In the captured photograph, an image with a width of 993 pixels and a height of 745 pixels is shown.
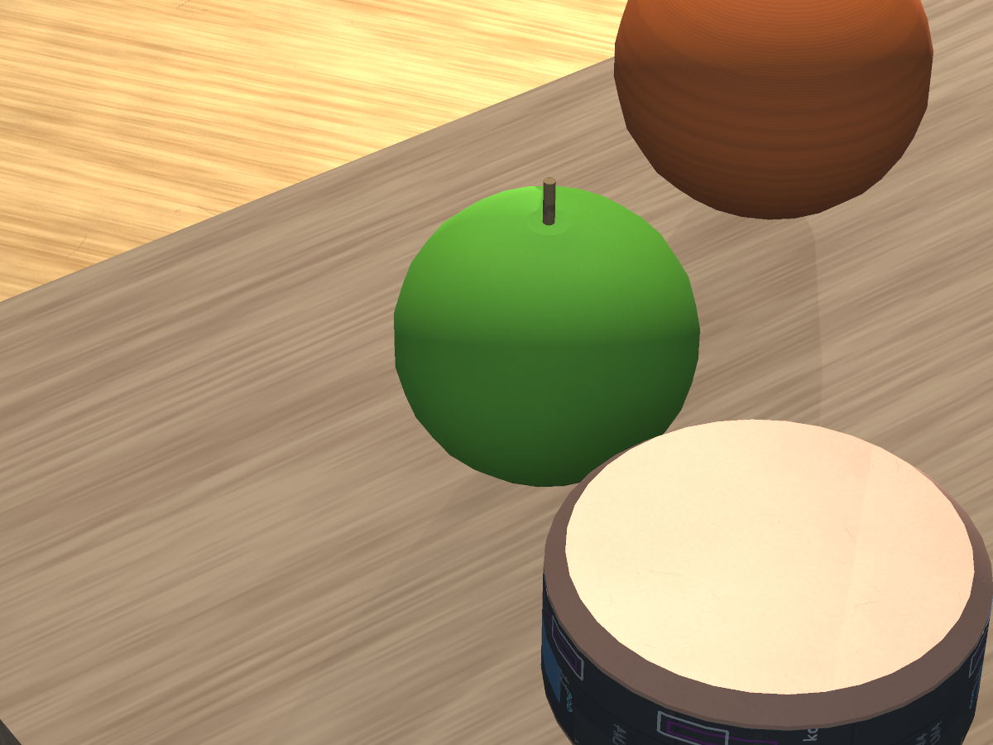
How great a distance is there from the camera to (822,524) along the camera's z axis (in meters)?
0.58

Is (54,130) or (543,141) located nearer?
(543,141)

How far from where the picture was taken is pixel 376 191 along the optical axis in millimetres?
724

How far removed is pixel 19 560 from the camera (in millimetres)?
622

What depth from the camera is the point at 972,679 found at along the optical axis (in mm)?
568

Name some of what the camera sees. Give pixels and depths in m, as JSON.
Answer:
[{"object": "can", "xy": [763, 595], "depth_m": 0.565}]

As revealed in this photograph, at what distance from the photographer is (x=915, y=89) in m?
0.69

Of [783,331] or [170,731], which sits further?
[783,331]

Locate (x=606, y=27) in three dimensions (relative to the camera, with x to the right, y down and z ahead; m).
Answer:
(0.051, -0.160, 1.414)

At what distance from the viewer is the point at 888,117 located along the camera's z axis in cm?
68.3

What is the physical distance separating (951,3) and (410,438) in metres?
0.22

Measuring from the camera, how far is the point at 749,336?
682mm

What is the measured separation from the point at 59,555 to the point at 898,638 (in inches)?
6.96

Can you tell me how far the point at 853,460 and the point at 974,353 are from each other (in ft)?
0.30

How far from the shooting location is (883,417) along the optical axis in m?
0.66

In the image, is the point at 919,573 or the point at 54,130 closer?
the point at 919,573

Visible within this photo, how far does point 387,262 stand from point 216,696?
0.14m

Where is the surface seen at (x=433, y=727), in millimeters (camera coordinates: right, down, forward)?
(-12, 68, 586)
